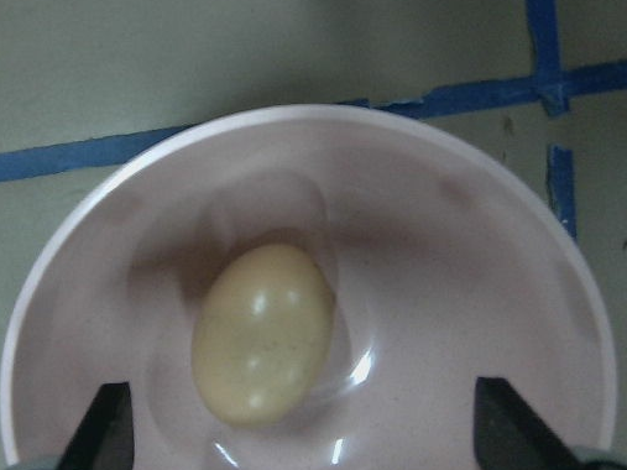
Does the robot need to move its hand up or down, as its camera sees things, to point at the egg near (264, 328)?
[A] up
[B] down
[A] up

How far does the egg near (264, 328) sit to either side of the jaws?
left 0.4 in

What is the depth gap between the gripper fingertips and the egg near (264, 328), along the approach direction only?
0.7 in

